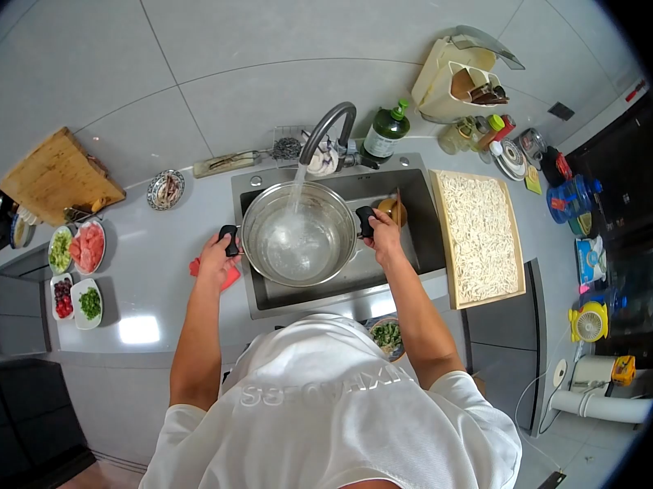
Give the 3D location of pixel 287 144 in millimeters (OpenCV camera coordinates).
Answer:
(-101, -270, 628)

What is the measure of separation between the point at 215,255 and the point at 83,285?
1.846 feet

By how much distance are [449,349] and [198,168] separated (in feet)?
2.726

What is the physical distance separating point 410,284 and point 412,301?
35 mm

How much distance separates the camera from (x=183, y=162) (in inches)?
26.62

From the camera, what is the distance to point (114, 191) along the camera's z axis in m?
0.561

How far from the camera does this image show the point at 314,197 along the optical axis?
0.699 meters

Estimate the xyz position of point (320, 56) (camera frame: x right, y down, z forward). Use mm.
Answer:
(-3, -408, 431)

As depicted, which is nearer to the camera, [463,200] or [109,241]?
[109,241]

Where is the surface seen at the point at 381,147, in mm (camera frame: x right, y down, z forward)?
(168, -290, 703)

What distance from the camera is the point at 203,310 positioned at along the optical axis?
420 mm

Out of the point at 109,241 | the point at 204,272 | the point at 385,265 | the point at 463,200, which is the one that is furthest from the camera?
the point at 463,200

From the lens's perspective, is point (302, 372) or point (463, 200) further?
point (463, 200)

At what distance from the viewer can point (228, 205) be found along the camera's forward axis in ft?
2.354

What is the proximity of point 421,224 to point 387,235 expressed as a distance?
0.416 m

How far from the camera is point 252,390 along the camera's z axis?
28.8 centimetres

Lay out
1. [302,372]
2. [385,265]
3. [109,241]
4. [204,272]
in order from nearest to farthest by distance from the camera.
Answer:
[302,372]
[204,272]
[385,265]
[109,241]

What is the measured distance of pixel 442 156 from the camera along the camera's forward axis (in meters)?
1.019

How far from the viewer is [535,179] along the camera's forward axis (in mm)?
859

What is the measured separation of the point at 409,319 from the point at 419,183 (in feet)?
1.808

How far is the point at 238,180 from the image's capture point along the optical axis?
73.5 cm

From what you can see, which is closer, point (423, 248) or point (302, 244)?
point (302, 244)

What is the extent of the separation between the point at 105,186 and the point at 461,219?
1.167m
